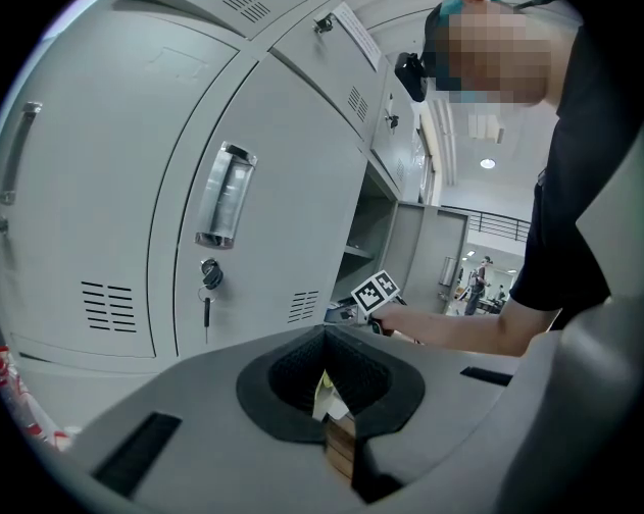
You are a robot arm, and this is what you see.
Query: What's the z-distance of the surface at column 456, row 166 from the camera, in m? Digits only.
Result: 3.54
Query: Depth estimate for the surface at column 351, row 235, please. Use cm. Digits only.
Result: 66
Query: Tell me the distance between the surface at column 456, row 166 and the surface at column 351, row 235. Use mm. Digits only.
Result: 5789
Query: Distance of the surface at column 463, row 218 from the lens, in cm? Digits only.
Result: 39
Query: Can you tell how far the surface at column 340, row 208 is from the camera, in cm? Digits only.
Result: 30
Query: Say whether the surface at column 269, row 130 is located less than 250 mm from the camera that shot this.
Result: yes
